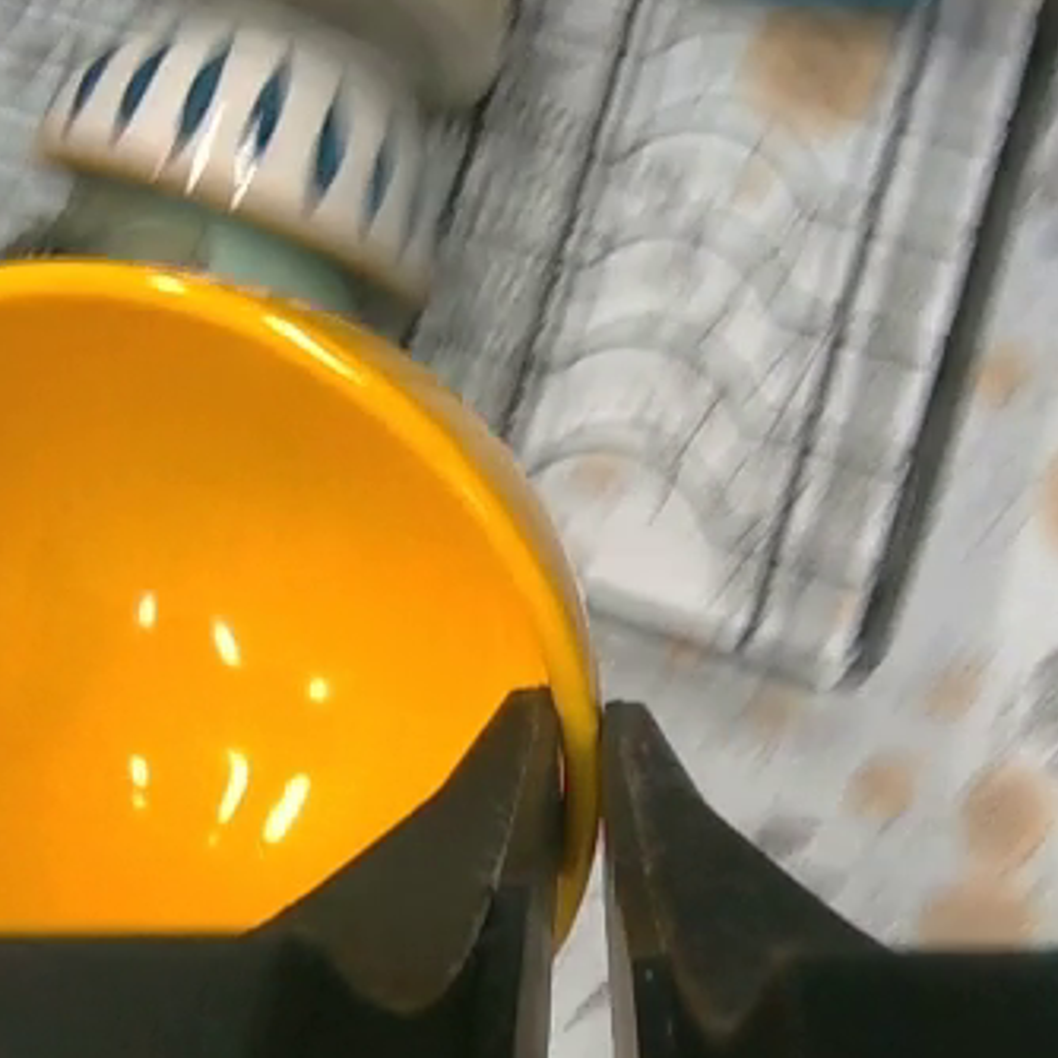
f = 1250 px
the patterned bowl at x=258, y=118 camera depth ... 11.8 inches.
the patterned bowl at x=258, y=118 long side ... 3.5 inches.
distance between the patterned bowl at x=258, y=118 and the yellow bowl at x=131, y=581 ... 6.7 inches.
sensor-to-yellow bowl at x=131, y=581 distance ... 6.7 inches.
